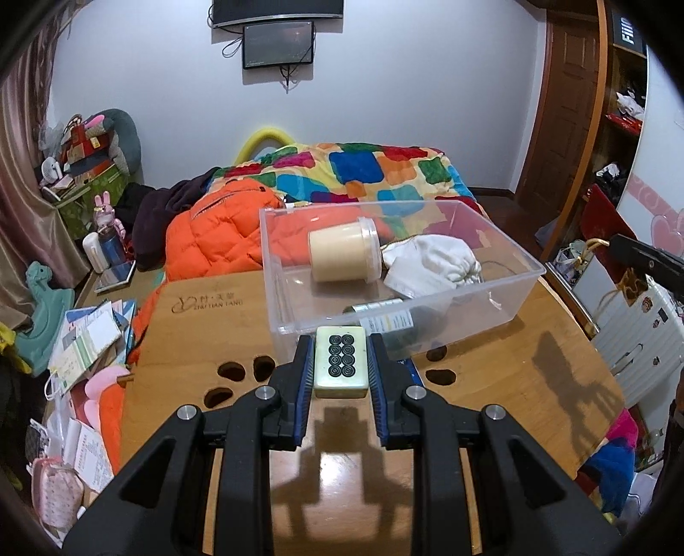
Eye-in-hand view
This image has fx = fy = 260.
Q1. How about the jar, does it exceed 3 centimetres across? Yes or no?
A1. yes

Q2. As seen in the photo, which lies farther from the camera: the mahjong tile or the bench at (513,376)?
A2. the bench

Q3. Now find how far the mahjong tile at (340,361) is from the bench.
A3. about 18.9 centimetres

